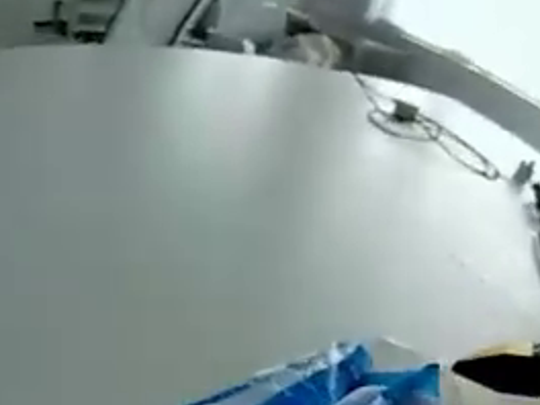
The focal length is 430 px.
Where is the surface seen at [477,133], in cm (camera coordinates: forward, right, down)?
(106.6, 55.3, -20.0)

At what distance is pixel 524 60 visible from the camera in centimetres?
173.4

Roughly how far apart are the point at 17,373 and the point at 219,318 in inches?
4.74

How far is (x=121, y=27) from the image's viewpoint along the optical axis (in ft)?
3.94

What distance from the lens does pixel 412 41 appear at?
83.29 inches

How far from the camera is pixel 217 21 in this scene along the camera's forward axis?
1.80 meters

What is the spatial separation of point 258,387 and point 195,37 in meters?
1.82

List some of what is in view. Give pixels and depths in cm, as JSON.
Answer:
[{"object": "white table", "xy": [68, 201], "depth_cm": 30.7}]

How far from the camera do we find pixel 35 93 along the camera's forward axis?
486mm

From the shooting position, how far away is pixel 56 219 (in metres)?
0.28

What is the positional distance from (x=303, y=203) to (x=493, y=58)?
1.95m

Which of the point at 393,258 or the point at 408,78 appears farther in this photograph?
the point at 408,78

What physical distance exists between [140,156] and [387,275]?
247 millimetres

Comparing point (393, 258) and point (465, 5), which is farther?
point (465, 5)

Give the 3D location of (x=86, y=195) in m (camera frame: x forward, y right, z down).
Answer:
(0.320, -0.143, -0.009)

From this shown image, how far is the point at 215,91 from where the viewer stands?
2.119ft

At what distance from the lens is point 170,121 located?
495 mm

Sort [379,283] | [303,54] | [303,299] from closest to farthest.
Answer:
[303,299]
[379,283]
[303,54]
